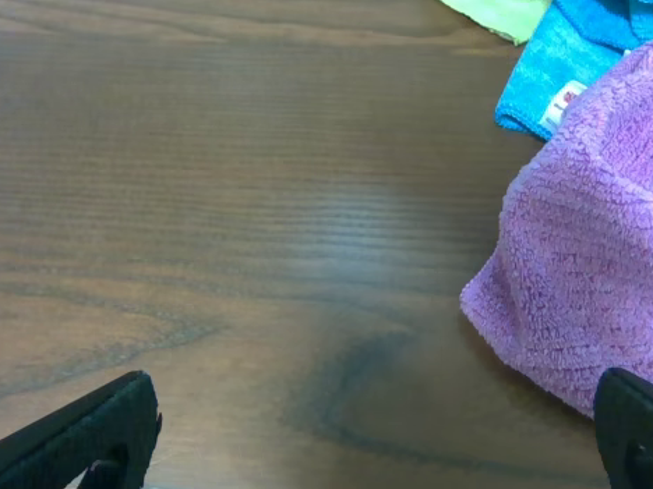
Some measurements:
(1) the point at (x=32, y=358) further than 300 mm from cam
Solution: no
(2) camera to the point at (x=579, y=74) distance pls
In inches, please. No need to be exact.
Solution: 10 in
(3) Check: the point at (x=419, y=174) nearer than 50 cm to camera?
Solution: yes
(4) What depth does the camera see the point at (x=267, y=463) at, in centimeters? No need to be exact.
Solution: 17 cm
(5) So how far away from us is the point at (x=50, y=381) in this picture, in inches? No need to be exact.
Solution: 7 in
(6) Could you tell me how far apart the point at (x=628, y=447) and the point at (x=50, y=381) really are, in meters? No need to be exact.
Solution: 0.20 m
